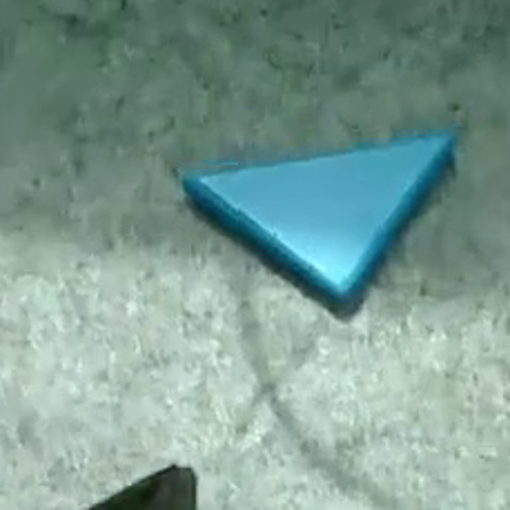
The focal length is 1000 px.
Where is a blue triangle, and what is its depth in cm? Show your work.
Location: (324, 217)
Opposite edges: (318, 155), (340, 305)
Span in the image = √((340 − 318)² + (305 − 155)²) = 152 px
Actual span ≈ 2.6 cm
Distance from the camera = focal length × actual span / span in the image = 1000 × 2.6 / 152 = 17.1 cm
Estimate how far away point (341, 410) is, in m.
0.172
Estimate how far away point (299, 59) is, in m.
0.187
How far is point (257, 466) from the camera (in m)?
0.171
